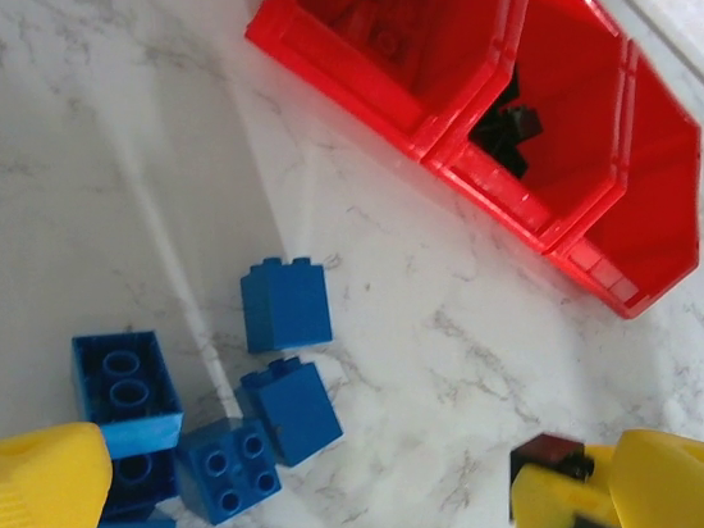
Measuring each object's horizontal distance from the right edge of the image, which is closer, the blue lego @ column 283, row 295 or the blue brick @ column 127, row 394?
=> The blue lego.
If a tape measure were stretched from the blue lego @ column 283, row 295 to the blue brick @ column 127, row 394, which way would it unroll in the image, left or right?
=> Left.
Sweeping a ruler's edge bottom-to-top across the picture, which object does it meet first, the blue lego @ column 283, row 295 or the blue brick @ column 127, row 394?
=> The blue brick.
